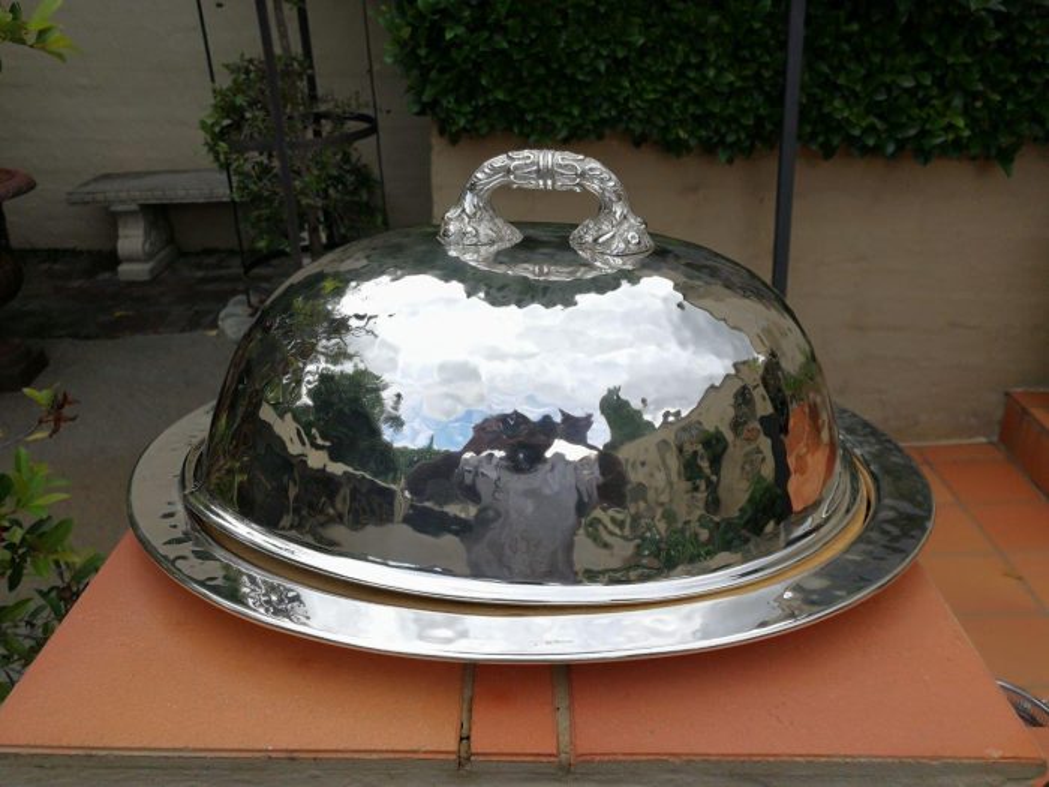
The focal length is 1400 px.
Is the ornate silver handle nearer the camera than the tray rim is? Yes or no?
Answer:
no
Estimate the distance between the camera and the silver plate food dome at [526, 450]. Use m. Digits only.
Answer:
0.88
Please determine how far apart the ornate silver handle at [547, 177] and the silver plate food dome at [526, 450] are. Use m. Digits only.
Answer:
0.23
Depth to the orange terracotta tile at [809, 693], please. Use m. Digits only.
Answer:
0.91
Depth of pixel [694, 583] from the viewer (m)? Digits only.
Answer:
0.89
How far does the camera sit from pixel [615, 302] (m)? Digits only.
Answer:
0.94
